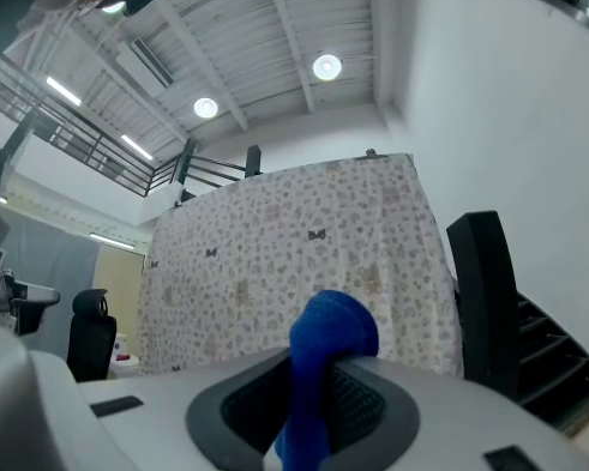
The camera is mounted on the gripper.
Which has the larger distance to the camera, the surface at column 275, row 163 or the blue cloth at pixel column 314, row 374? The surface at column 275, row 163.
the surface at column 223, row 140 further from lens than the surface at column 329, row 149 Yep.
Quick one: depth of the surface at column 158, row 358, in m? 0.85 m.
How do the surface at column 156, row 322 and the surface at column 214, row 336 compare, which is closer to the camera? The surface at column 214, row 336.
